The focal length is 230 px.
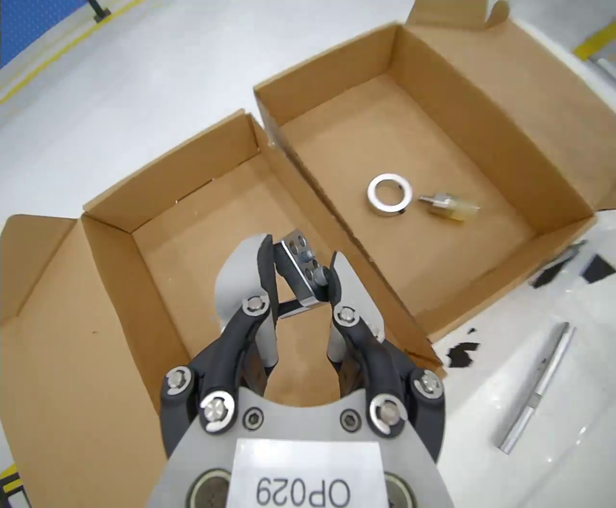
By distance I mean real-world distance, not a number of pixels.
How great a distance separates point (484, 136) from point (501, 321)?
214mm

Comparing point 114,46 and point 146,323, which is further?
point 114,46

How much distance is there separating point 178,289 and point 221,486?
0.263 m

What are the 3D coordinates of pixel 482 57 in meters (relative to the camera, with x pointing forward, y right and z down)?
(0.277, 0.245, -0.267)

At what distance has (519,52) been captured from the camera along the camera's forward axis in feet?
0.997

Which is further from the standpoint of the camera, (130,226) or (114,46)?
(114,46)

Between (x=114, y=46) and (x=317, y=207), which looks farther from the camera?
(x=114, y=46)

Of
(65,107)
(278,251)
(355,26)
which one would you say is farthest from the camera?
(65,107)

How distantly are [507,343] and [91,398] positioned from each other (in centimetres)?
42.5

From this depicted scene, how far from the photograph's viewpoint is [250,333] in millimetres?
82

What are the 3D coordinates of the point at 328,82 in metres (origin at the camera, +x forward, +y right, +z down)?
(0.298, 0.039, -0.234)

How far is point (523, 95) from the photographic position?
0.836ft

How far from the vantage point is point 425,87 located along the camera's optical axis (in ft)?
0.957

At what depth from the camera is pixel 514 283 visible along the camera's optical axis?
18.4 cm

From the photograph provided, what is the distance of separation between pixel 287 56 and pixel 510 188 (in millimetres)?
434

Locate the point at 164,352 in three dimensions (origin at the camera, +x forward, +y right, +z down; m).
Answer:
(0.224, -0.134, 0.095)

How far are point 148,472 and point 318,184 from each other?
0.971 feet

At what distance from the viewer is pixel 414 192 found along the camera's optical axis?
28.1 centimetres

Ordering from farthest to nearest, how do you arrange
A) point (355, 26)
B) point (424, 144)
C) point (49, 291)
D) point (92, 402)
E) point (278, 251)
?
point (355, 26)
point (424, 144)
point (49, 291)
point (92, 402)
point (278, 251)

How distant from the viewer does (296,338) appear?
25.1 centimetres

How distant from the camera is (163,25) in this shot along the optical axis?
4.773ft

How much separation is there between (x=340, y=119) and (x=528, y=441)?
43.5 cm

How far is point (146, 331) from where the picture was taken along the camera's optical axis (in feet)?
0.727
